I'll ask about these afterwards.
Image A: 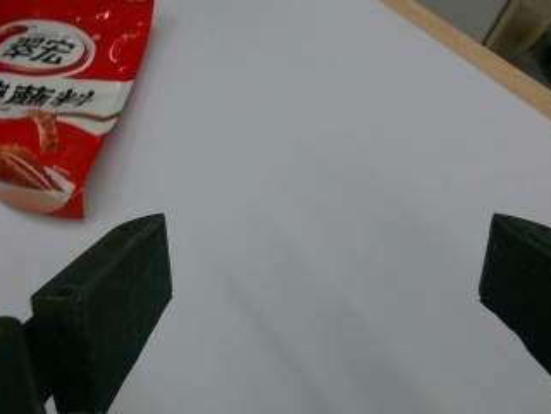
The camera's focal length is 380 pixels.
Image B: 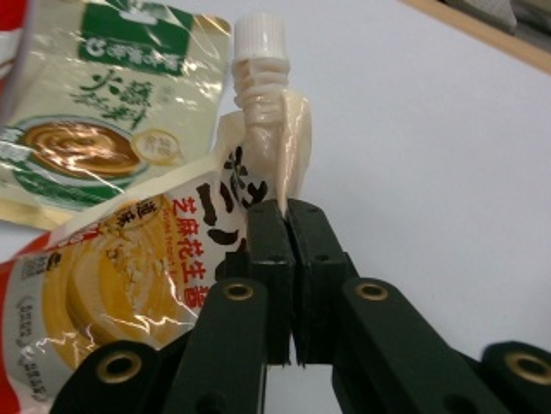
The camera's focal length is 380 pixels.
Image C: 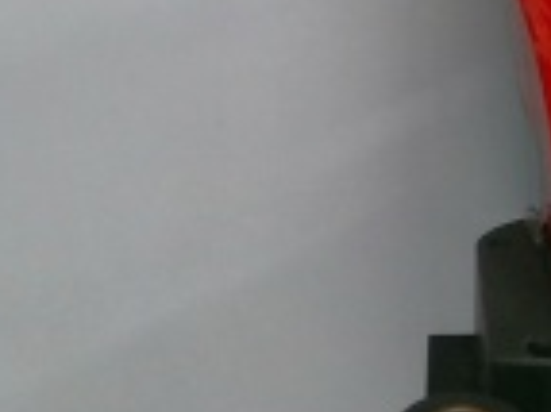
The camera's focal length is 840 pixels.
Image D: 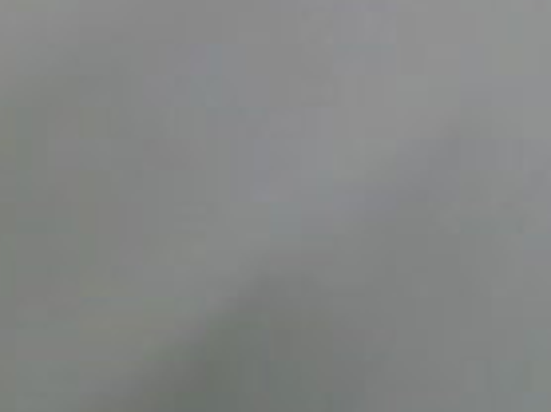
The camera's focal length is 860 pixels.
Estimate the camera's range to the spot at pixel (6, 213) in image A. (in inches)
I'd say 8.6 inches.
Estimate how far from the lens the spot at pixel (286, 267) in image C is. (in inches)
5.3 inches, roughly.
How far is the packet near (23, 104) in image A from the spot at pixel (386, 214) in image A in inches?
Looks like 9.9 inches.
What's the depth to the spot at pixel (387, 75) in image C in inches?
Looks like 5.8 inches.
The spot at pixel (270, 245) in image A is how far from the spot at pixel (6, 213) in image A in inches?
About 6.0 inches, straight-line.
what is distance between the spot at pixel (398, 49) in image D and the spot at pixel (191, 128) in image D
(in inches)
Close to 1.8 inches.
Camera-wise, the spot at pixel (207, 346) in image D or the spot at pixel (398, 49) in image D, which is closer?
The spot at pixel (207, 346) in image D is closest.
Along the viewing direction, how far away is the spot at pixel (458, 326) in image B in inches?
The spot at pixel (458, 326) in image B sits about 7.5 inches away.
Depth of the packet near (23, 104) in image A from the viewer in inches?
Maybe 10.0 inches.
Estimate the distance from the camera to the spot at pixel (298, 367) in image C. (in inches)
Roughly 5.1 inches from the viewpoint.
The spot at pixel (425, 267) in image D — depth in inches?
Estimated at 6.1 inches.
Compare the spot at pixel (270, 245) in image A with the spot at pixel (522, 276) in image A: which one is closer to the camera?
The nearer one is the spot at pixel (522, 276) in image A.
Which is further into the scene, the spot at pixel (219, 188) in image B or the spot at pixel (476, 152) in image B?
That would be the spot at pixel (476, 152) in image B.
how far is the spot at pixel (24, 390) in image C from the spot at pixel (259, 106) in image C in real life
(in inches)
Roughly 2.3 inches in a straight line.
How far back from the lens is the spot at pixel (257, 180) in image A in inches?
The camera is 10.0 inches from the spot at pixel (257, 180) in image A.
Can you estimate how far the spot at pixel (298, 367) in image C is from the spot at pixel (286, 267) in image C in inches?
Approximately 0.6 inches.
